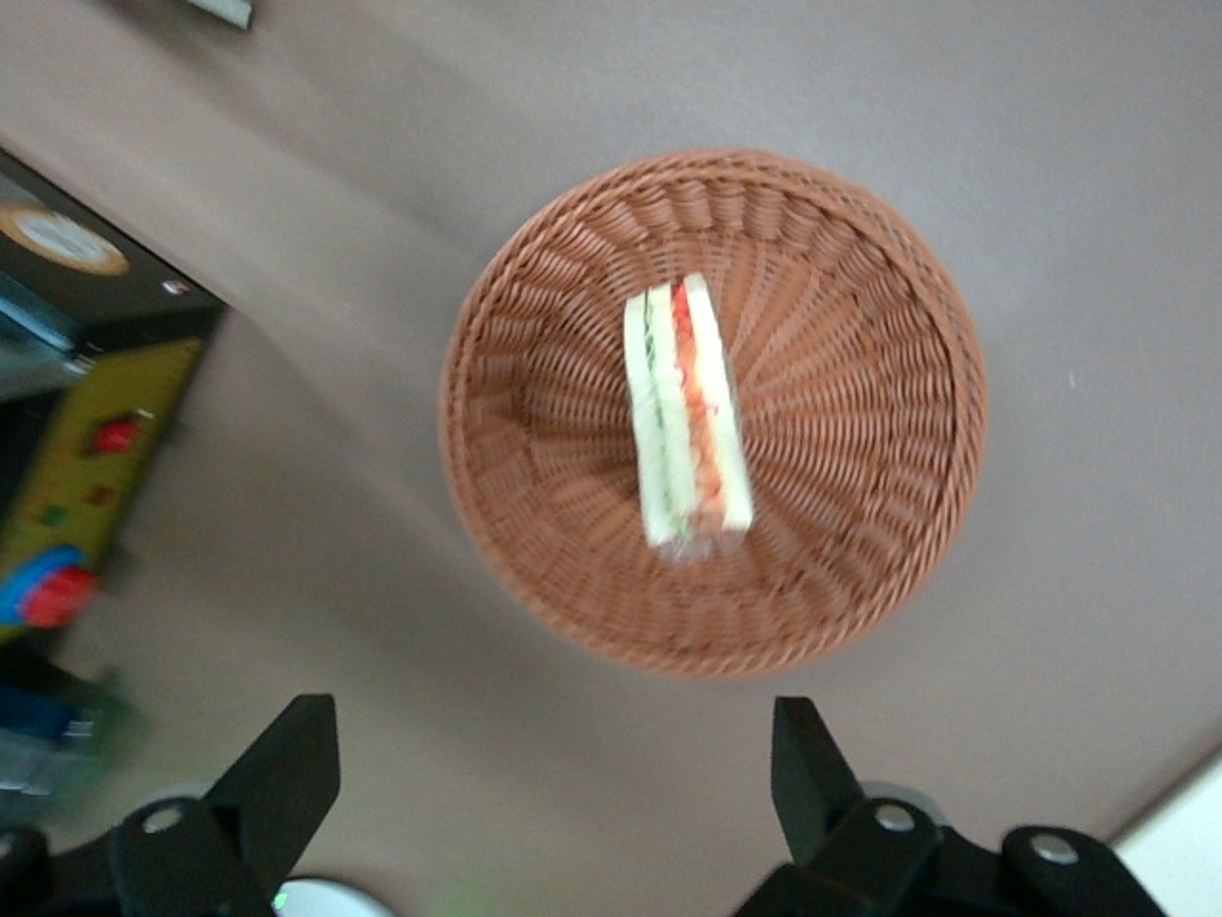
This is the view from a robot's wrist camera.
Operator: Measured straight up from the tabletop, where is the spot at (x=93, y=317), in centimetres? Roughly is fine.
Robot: approx. 11 cm
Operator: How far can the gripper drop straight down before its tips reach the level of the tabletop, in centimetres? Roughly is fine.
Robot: approx. 31 cm
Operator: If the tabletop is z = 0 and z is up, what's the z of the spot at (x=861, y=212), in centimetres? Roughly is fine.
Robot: approx. 5 cm
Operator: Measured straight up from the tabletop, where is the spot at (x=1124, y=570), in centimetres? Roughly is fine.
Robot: approx. 0 cm
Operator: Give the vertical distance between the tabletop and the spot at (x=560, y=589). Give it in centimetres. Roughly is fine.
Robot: approx. 4 cm
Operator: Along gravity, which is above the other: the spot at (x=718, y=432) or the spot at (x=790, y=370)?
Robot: the spot at (x=718, y=432)
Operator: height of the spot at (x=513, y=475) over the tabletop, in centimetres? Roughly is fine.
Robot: approx. 2 cm
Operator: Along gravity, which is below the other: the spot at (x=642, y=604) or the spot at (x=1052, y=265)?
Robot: the spot at (x=1052, y=265)
